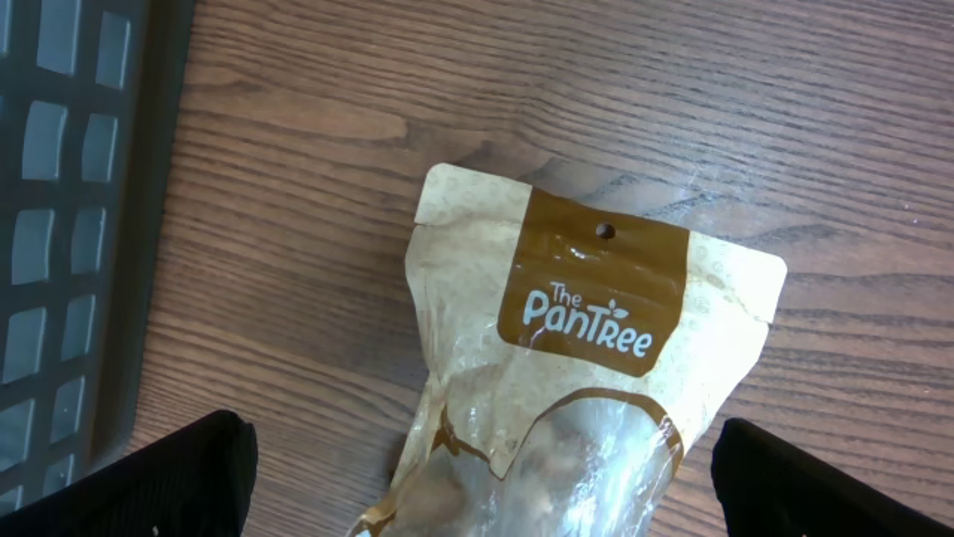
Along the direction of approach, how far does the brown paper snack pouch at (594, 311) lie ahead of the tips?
0.088m
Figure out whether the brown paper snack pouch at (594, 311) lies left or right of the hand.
right
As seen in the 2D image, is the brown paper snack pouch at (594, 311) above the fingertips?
yes
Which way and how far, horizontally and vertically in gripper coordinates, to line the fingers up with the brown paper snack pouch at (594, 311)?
0.044m to the right, then 0.023m down
